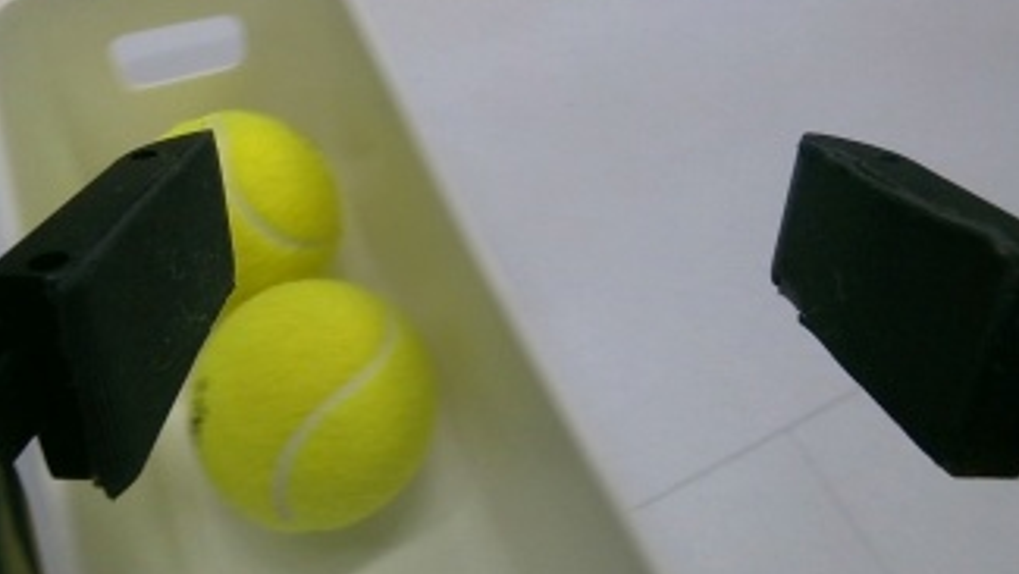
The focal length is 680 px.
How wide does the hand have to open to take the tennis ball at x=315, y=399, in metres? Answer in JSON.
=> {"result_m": 0.064}
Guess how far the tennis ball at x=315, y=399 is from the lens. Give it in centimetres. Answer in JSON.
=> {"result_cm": 17.1}
